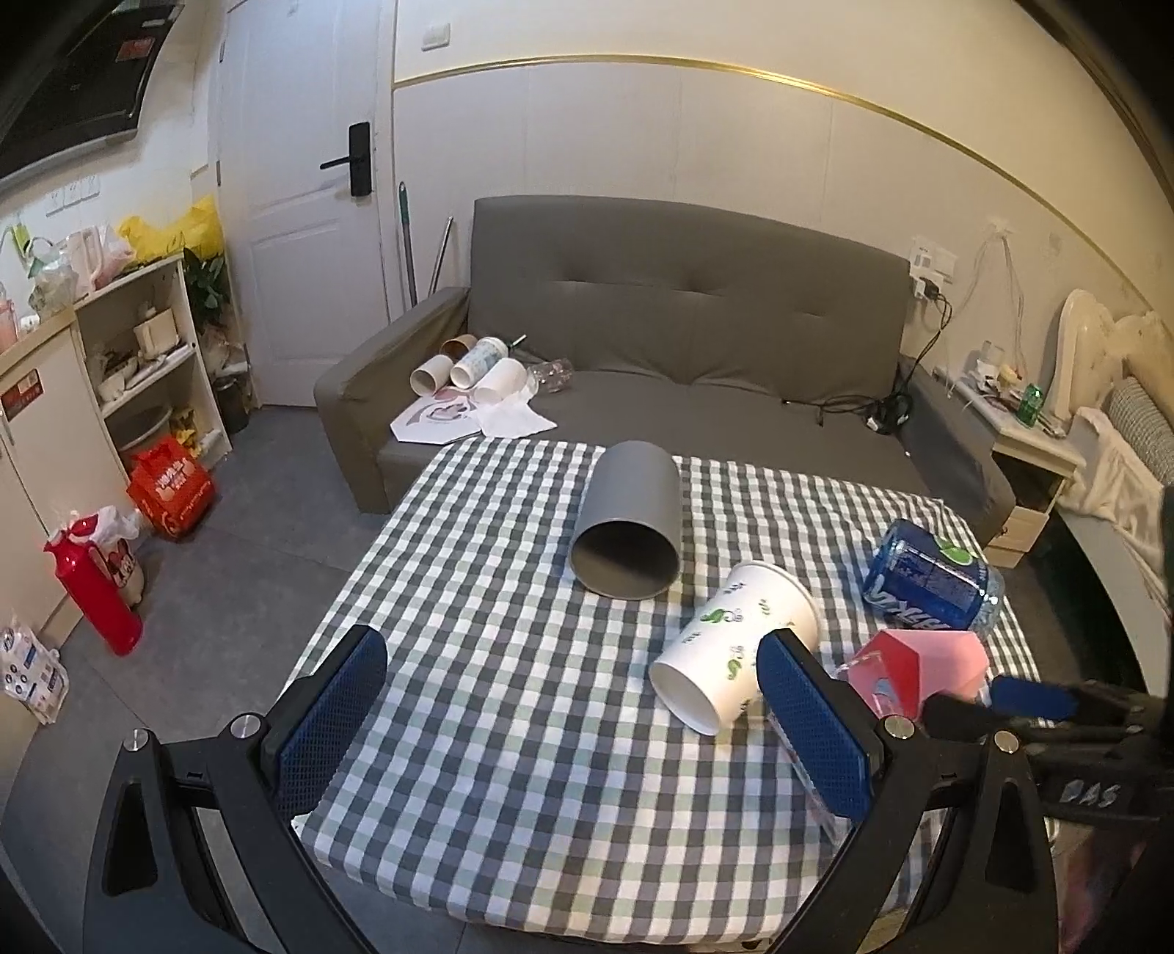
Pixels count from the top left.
Q: Could a parallel gripper set to 0.04m close around the grey cup at (625, 544)?
A. No
B. Yes
A: A. No
Q: how long is the thing, the grey cup at (625, 544)
A. 0.06m
B. 0.04m
C. 0.19m
D. 0.11m
A: D. 0.11m
Q: For this image, determine the depth of the white paper cup at (703, 677).
A. 0.13m
B. 0.28m
C. 0.20m
A: C. 0.20m
Q: Measure the straight-line distance from the grey cup at (625, 544) to the blue plastic bottle at (923, 581).
A. 0.42m
B. 0.22m
C. 0.77m
D. 1.42m
A: B. 0.22m
